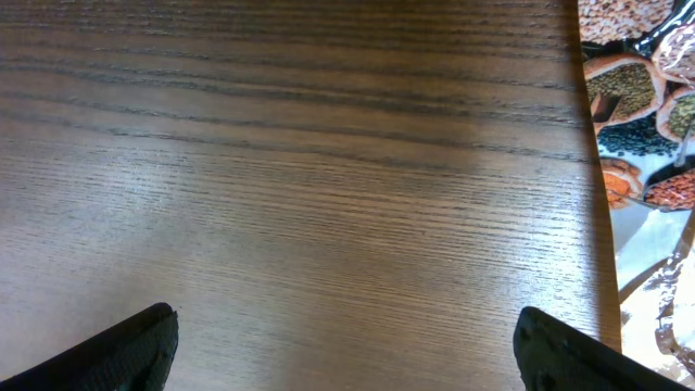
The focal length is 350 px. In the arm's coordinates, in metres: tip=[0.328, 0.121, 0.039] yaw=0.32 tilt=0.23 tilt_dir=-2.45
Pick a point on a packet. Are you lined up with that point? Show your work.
Packet: at (635, 32)
Spot straight below the gripper: (371, 226)
Error right in the image: about 0.060 m
Error up in the image: about 0.071 m
Image right, in the arm's axes = (cos(yaw), sin(yaw)) = (cos(0.32), sin(0.32)) = (0.949, 0.315)
Image up, in the arm's axes = (-sin(yaw), cos(yaw)) = (-0.315, 0.949)
Move = error right * image right + error up * image up = 0.060 * (0.949, 0.315) + 0.071 * (-0.315, 0.949) = (0.035, 0.086) m
Target = tip + move = (0.328, 0.121) + (0.035, 0.086) = (0.363, 0.207) m
Length of the move = sqrt(0.035^2 + 0.086^2) = 0.093 m
Lined up (within 0.02 m)? 0.093 >= 0.02, so no
